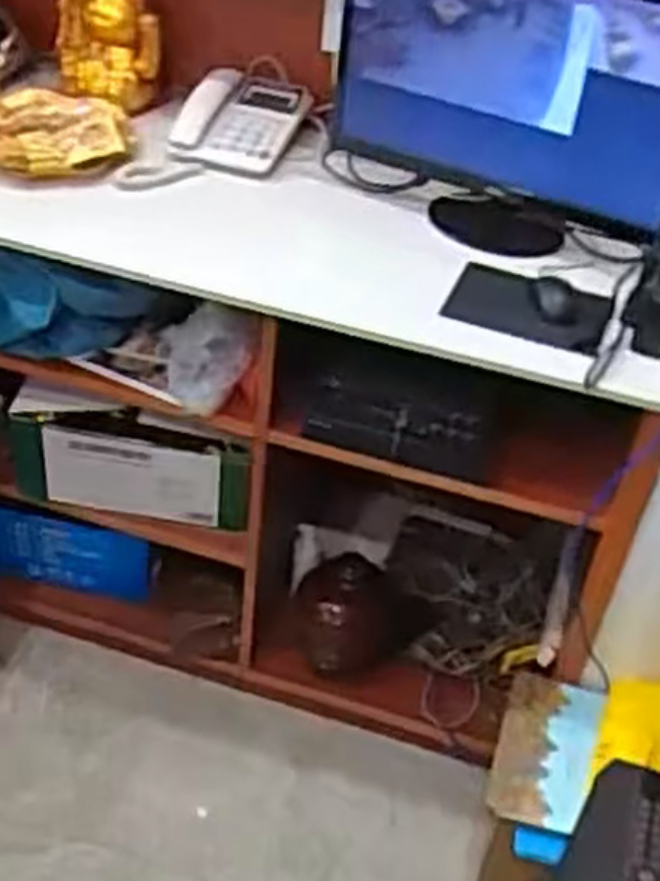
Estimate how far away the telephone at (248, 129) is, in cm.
164.7
